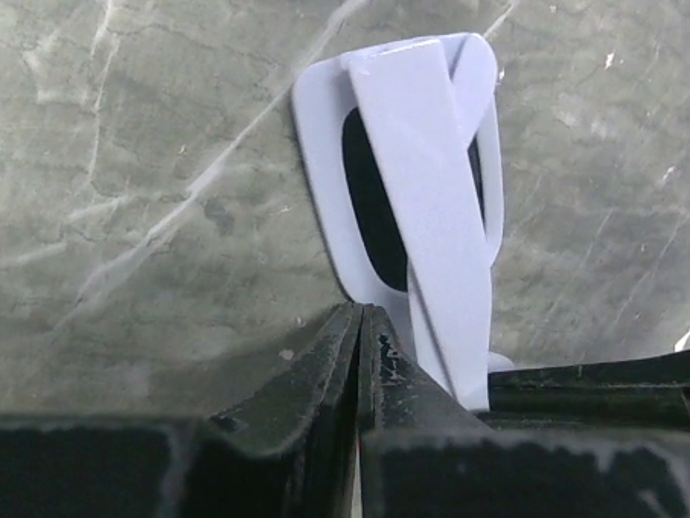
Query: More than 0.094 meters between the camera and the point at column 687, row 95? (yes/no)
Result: Yes.
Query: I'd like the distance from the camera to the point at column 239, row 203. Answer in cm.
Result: 13.5 centimeters.
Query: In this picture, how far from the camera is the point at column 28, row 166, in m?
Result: It's about 0.117 meters away.
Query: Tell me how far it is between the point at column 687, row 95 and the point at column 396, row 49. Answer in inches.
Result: Around 4.7 inches.
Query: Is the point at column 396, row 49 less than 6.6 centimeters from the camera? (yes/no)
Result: No.
